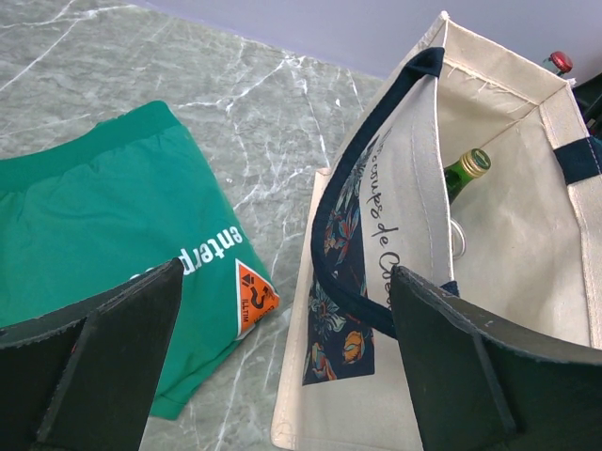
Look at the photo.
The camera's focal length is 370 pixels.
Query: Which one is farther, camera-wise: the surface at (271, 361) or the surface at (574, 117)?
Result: The surface at (271, 361)
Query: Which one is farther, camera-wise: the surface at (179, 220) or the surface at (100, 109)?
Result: The surface at (100, 109)
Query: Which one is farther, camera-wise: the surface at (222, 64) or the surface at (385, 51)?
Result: The surface at (385, 51)
